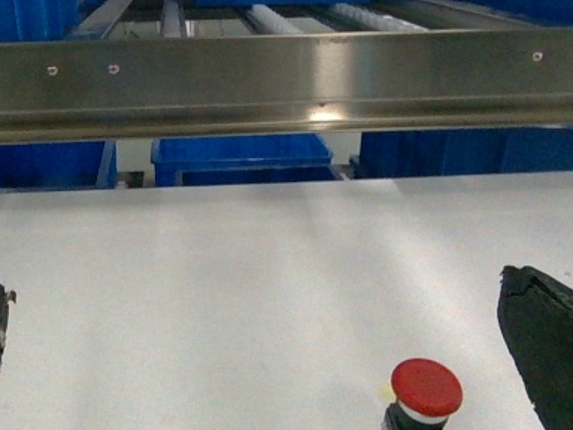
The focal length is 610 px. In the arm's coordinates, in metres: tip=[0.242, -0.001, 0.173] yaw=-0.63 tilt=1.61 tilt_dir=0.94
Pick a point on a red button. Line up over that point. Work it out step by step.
Red button: pixel (424, 418)
Spot straight below the gripper: below the picture
Offset right in the picture ≈ 0.109 m
Offset up in the picture ≈ 0.143 m
Picture right, in the arm's axes = (cos(yaw), sin(yaw)) = (cos(-0.63), sin(-0.63)) = (0.808, -0.589)
Picture up, in the arm's axes = (-sin(yaw), cos(yaw)) = (0.589, 0.808)
Move = offset right × picture right + offset up × picture up = 0.109 × (0.808, -0.589) + 0.143 × (0.589, 0.808) = (0.172, 0.051) m
Goal = tip + move = (0.242, -0.001) + (0.172, 0.051) = (0.414, 0.050) m
Distance to move = √(0.172² + 0.051²) = 0.179 m
Lined up already (within 0.02 m)? 0.179 ≥ 0.02, so no
